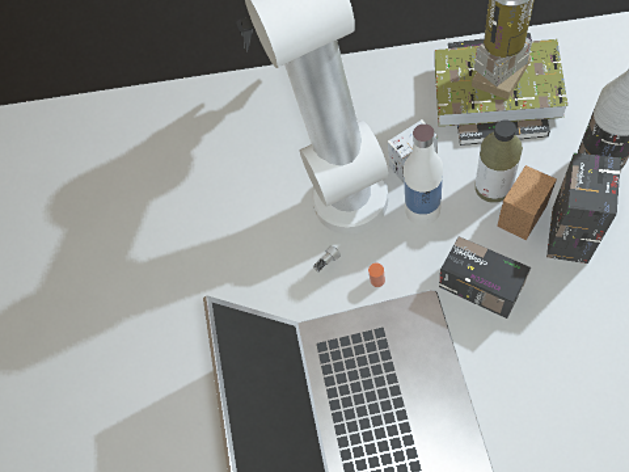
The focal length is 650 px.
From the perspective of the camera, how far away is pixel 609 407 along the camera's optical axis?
3.117 ft

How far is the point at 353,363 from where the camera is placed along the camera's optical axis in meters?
1.019

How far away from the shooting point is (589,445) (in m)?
0.932

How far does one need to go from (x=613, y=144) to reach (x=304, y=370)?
581mm

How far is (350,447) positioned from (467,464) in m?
0.169

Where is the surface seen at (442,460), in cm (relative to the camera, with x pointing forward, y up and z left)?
(93.9, -32.6, -18.5)

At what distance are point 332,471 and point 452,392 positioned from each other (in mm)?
215

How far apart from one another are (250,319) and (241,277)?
17.9cm

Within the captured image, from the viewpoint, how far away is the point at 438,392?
3.222ft

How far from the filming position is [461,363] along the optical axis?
1.008 metres

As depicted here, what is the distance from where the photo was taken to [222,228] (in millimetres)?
1176

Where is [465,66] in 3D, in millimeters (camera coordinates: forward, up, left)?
(1190, 305, -272)

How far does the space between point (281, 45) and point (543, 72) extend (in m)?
0.567

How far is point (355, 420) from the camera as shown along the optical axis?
3.220 ft

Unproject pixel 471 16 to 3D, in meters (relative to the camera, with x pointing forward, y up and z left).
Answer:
(2.449, 0.810, -0.578)

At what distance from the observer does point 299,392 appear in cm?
98.0

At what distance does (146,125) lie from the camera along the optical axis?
1307mm
